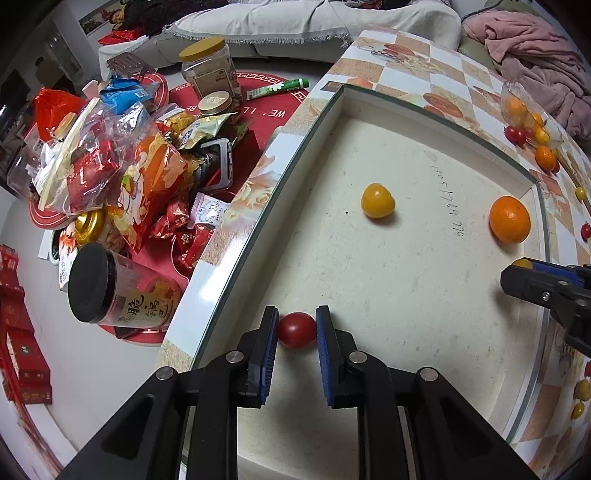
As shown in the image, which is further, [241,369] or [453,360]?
[453,360]

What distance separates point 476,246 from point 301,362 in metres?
0.149

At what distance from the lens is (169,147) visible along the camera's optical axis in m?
0.283

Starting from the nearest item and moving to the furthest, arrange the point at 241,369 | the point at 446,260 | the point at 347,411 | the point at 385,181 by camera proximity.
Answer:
the point at 241,369 → the point at 347,411 → the point at 446,260 → the point at 385,181

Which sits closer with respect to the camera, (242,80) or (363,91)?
(363,91)

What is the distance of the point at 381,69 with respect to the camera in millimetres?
229

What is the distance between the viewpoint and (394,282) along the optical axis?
0.131m

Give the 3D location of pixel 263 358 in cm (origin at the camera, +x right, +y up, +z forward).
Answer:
(-1.2, -4.3, 7.7)

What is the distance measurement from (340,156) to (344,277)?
9.4 centimetres

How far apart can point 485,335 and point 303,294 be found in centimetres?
13.5

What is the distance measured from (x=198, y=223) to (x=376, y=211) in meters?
0.257

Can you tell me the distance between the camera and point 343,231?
0.146 m

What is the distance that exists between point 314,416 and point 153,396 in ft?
0.313

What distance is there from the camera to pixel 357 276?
0.135 metres

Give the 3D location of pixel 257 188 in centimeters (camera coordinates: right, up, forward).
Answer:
(-2.8, 3.8, 16.9)

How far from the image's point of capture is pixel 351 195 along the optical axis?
15.6 cm

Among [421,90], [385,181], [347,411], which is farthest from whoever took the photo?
[421,90]

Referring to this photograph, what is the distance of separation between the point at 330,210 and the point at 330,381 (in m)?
0.109

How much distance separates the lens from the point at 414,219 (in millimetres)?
145

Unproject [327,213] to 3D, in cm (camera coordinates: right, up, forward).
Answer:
(2.1, 1.8, 15.2)

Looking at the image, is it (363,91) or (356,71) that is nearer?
(363,91)

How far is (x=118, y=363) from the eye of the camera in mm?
341

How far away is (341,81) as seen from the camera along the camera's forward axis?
217 mm
